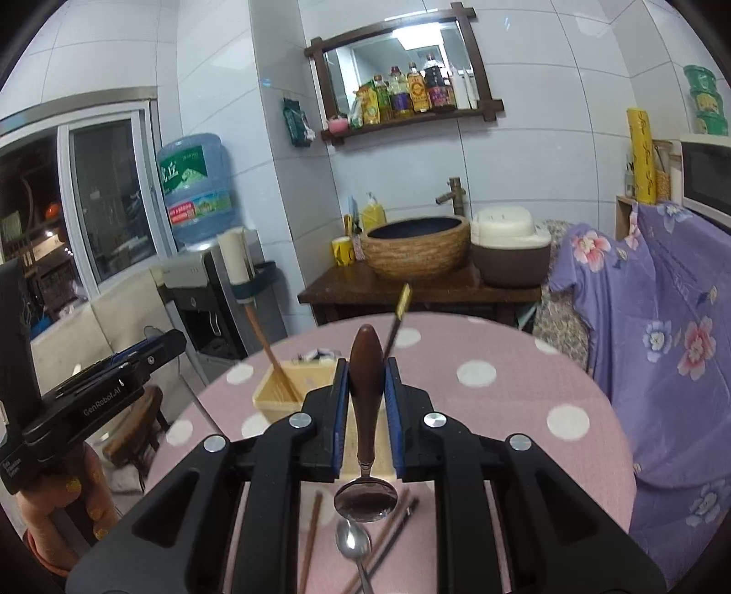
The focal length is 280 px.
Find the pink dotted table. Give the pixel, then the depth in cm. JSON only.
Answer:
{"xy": [479, 347], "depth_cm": 51.5}

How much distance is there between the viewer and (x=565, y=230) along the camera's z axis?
0.749 metres

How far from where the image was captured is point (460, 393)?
41.8cm

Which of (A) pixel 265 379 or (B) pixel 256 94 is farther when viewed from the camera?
(B) pixel 256 94

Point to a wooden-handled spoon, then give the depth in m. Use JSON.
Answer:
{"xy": [365, 392], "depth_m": 0.112}

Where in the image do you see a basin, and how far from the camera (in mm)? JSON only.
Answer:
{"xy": [418, 246], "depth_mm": 788}

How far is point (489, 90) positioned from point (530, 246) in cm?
69.5

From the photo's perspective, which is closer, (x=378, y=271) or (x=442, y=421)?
(x=442, y=421)

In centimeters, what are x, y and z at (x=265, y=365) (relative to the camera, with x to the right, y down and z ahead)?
(-23.1, 16.0, 60.0)

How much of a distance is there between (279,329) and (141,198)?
85.0 centimetres

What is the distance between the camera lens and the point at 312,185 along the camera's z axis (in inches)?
41.95

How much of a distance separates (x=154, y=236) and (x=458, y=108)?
4.264 feet

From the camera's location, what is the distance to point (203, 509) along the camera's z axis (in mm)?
39

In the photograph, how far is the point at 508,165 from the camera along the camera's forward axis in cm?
93.5

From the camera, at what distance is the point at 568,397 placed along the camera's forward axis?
0.336m

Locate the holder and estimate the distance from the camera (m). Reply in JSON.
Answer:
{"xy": [286, 395], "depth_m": 0.318}

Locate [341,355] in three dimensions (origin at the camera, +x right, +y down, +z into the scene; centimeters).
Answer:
(-5.3, 12.8, 58.5)

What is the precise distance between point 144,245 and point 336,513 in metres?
1.174

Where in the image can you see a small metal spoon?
(354, 545)

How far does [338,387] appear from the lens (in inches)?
3.75

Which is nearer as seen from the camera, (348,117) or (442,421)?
(442,421)

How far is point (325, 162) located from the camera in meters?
1.158
